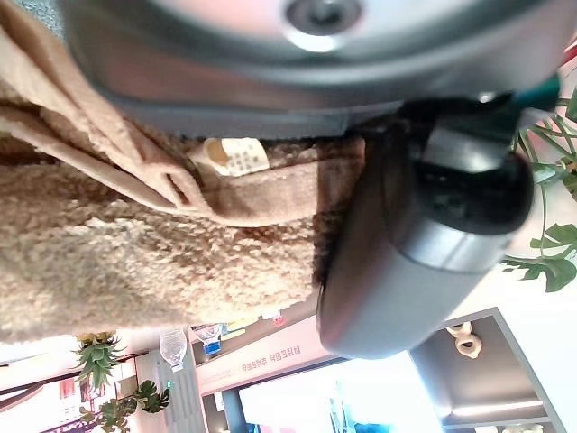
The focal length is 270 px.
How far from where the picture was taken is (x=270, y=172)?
0.240 ft

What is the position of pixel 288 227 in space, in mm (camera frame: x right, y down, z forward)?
(-4, 0, 83)

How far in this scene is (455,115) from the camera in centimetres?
5.0

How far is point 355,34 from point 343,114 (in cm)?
1.5

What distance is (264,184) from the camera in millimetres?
74

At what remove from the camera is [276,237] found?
0.083 meters

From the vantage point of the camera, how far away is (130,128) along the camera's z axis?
0.073 metres

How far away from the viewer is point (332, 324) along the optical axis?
8.9 centimetres

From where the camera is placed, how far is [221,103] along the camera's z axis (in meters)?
0.057

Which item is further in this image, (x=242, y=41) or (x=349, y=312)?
(x=349, y=312)

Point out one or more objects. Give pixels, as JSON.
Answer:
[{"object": "tag", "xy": [236, 158]}, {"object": "fuzzy tan cloth", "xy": [136, 253]}]

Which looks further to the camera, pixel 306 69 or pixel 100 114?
pixel 100 114

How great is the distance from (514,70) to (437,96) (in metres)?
0.013

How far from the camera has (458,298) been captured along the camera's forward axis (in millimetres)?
64

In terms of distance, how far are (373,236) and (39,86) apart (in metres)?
0.095

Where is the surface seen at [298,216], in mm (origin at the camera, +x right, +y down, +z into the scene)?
(-1, -3, 79)

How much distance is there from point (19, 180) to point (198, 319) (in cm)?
6.7

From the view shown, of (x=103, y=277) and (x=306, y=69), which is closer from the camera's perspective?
(x=306, y=69)
